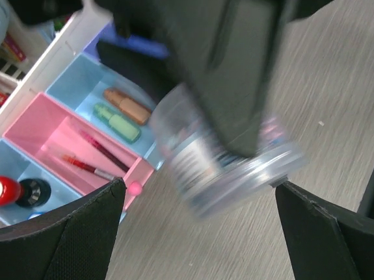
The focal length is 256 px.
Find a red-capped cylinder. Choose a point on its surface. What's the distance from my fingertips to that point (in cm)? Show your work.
Where the fingertips would meet: at (203, 184), depth ≈ 14.9 cm
Red-capped cylinder: at (7, 189), depth ≈ 29.2 cm
Forward = object depth − fingertip depth = 29.2 − 14.9 = 14.3 cm
Right of the fingertips ≈ -23.1 cm
Down from the fingertips ≈ 2.4 cm
Distance = √(forward² + right² + down²) = √(14.3² + (-23.1)² + 2.4²) = 27.3 cm
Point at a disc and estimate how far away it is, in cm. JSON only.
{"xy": [227, 168], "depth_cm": 9.4}
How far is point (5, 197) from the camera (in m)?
0.292
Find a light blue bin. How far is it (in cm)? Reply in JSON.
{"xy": [84, 84], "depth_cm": 38.2}
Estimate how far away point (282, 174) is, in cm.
10.0
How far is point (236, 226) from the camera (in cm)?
35.6
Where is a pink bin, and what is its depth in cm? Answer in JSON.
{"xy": [49, 129], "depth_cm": 37.3}
